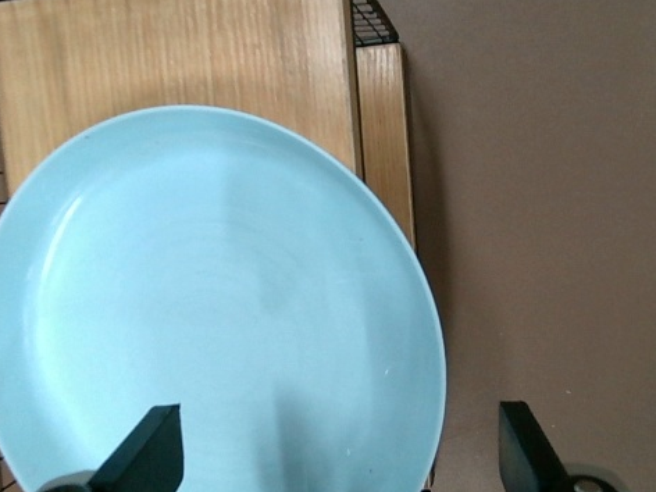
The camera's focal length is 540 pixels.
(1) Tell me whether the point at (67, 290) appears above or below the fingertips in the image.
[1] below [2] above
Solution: 2
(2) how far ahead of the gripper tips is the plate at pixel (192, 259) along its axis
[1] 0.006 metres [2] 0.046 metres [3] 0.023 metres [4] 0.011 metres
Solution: 2
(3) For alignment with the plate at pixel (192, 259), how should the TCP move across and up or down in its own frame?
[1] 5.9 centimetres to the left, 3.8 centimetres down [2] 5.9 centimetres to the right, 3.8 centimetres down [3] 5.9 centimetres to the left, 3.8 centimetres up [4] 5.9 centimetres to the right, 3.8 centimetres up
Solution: 3
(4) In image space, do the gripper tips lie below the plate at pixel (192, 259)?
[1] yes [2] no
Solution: 1
